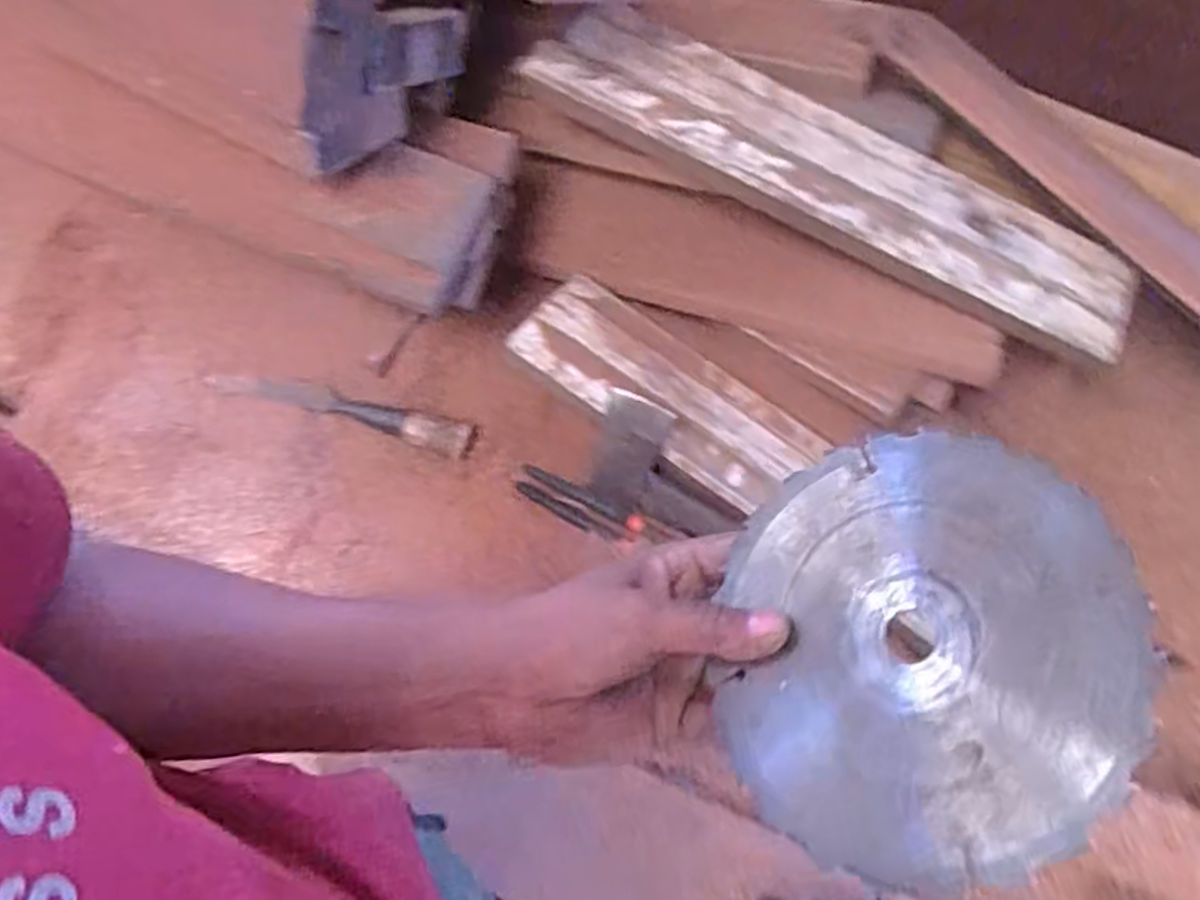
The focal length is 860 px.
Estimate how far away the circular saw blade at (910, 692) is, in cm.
33.2
